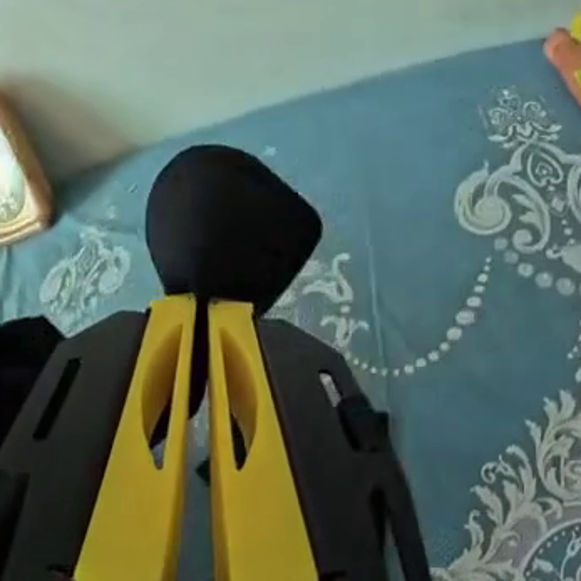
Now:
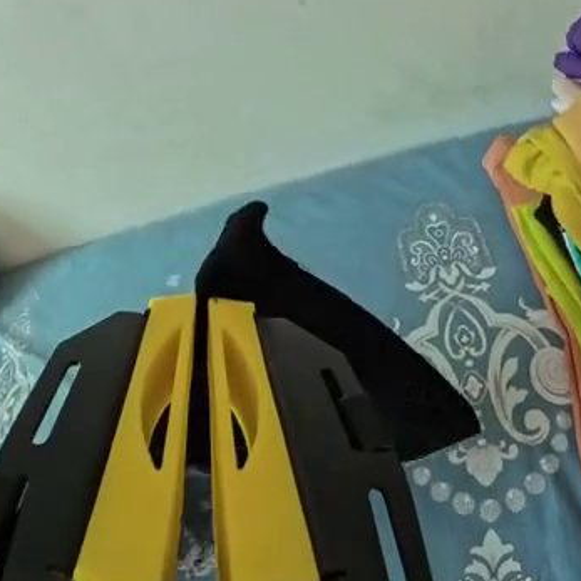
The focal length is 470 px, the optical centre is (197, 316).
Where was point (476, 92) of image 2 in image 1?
[533, 2]
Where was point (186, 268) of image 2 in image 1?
[283, 141]
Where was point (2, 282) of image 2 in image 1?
[79, 180]
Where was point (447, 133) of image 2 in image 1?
[509, 36]
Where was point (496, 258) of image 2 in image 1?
[561, 119]
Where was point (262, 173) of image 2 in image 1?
[350, 65]
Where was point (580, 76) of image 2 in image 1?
out of view
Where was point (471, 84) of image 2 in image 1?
out of view
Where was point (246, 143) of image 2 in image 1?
[340, 35]
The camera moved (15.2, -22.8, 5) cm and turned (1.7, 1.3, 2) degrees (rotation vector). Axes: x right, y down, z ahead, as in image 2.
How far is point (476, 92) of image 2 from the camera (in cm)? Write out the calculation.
Match in image 1: (533, 2)
Lens distortion: too large to triangulate
Estimated depth ≈ 57.2 cm
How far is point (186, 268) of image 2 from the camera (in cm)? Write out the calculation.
Match in image 1: (283, 141)
Lens distortion: too large to triangulate
Estimated depth ≈ 81.6 cm
